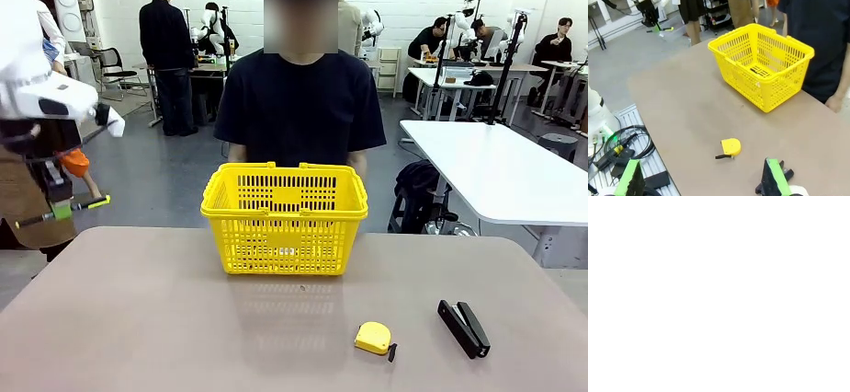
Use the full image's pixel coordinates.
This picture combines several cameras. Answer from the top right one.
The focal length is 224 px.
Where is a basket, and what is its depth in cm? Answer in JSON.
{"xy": [762, 65], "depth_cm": 104.7}
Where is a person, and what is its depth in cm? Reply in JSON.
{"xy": [826, 16], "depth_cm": 68.2}
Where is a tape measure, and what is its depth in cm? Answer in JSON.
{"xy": [730, 146], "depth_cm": 71.9}
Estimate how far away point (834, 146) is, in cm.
59.6
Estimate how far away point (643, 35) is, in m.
4.147
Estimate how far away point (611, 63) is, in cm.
365.1
